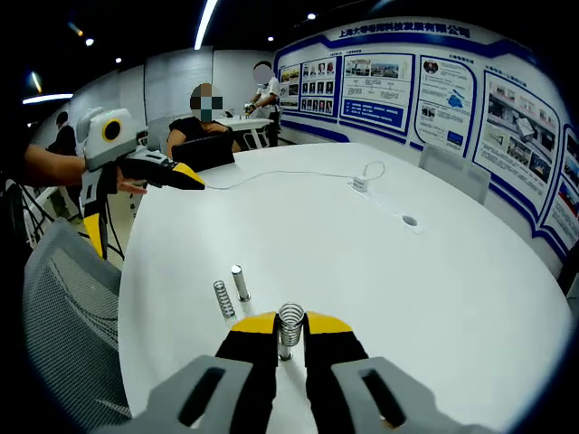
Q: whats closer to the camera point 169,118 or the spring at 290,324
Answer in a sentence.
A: Weighing point 169,118 against the spring at 290,324 for camera distance, the nearer is the spring at 290,324.
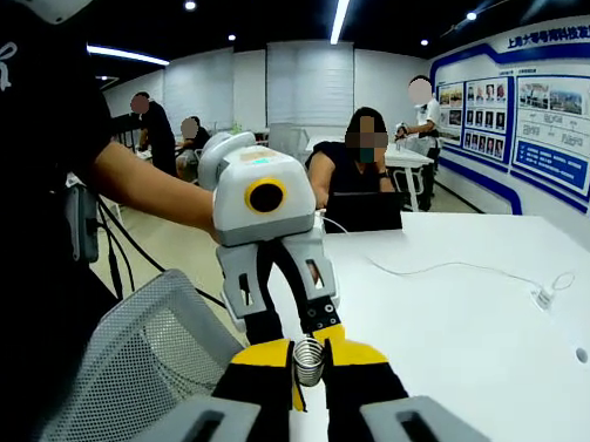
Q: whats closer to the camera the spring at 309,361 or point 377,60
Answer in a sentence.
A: Weighing the spring at 309,361 against point 377,60 for camera distance, the nearer is the spring at 309,361.
